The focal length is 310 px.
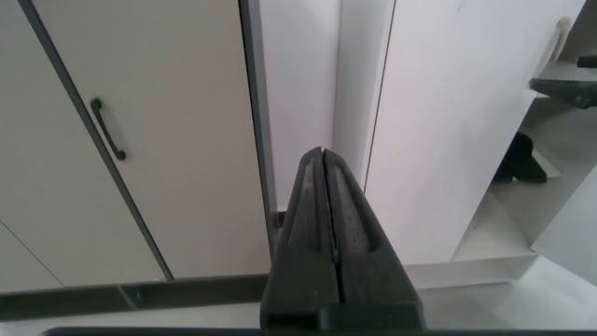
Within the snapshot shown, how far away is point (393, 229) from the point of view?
59.2 centimetres

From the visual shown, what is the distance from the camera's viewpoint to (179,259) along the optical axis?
60.4 cm

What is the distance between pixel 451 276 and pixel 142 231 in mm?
701

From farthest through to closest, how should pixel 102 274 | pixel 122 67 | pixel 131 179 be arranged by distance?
1. pixel 102 274
2. pixel 131 179
3. pixel 122 67

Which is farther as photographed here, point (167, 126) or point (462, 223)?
point (462, 223)

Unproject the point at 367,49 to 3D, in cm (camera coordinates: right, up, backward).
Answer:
(10.0, 17.7, -43.2)

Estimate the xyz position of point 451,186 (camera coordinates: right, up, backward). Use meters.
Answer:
(0.269, -0.022, -0.530)

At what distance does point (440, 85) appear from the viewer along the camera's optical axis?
1.365 feet

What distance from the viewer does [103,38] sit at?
0.346 m

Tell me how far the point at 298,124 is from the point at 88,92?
1.423ft

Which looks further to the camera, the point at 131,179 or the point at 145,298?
the point at 145,298

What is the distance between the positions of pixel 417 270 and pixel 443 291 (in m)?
0.085

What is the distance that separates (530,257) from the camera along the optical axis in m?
0.697

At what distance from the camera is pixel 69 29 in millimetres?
338

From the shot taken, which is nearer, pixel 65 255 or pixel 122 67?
pixel 122 67

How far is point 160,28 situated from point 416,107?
0.345m

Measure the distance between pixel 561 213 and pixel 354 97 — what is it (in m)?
0.495

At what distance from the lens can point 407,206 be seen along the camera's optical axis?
55.4 cm

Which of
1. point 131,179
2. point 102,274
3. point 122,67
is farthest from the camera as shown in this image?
point 102,274

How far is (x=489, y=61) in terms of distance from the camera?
0.401 meters

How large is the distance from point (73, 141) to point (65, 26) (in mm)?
155

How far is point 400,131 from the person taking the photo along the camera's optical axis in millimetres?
454

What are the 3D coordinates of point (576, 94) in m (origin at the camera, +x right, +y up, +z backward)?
(0.316, 0.090, -0.342)
